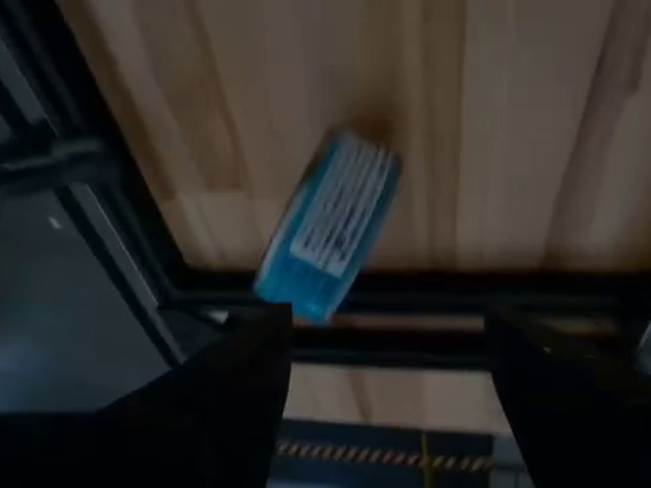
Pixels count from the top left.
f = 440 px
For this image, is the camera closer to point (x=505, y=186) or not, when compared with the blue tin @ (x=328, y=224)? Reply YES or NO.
NO

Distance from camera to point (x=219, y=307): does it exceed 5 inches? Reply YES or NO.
YES

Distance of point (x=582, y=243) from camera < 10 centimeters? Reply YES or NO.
NO

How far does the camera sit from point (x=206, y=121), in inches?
8.8 inches

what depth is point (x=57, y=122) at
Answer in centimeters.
22.4 centimeters

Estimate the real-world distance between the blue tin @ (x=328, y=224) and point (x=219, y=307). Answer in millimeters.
148 millimeters

